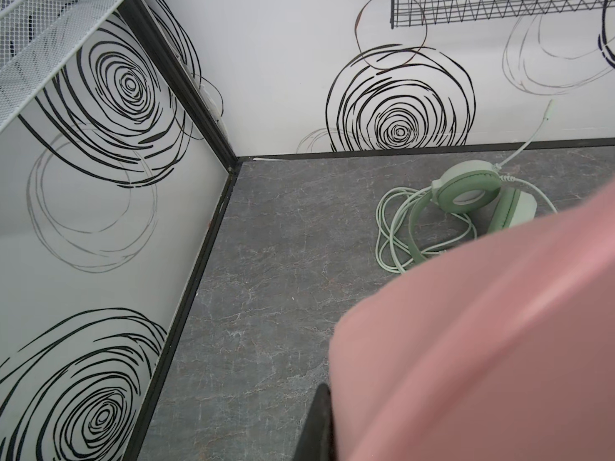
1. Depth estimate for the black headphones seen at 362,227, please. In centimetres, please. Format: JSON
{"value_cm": null}
